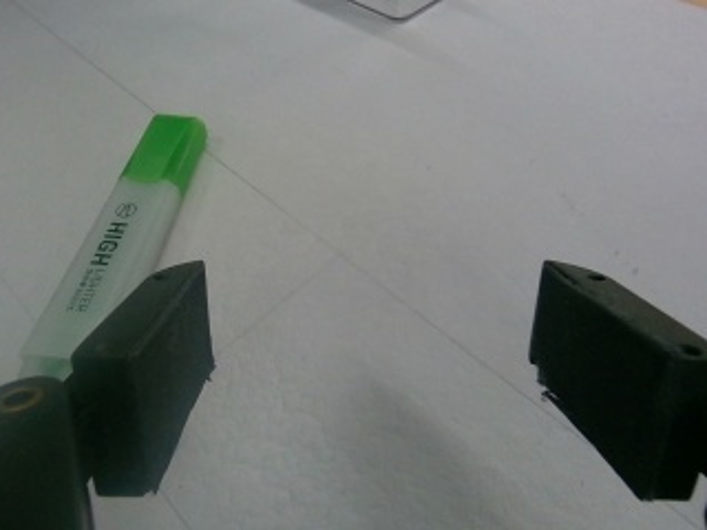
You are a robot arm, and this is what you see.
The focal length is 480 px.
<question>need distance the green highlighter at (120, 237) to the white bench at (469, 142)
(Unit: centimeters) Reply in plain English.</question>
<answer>Somewhere around 15 cm.</answer>
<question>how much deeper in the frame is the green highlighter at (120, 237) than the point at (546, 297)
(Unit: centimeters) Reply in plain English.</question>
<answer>6 cm, approximately.</answer>
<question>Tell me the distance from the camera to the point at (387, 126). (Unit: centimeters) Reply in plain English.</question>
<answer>Around 22 cm.</answer>
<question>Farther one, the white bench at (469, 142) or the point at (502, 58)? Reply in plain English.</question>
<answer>It's the point at (502, 58).</answer>
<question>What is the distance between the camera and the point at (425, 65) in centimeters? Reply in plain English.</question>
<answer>26 cm or so.</answer>
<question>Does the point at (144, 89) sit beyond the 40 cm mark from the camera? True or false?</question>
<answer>False.</answer>
